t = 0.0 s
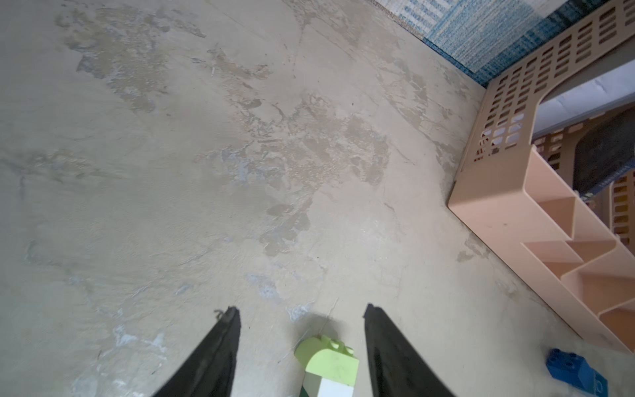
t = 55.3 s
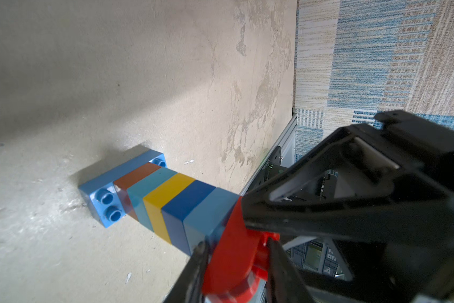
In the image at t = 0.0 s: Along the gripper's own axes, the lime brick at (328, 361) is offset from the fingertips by 1.8cm to the right, 11.2cm down and 4.3cm forward.
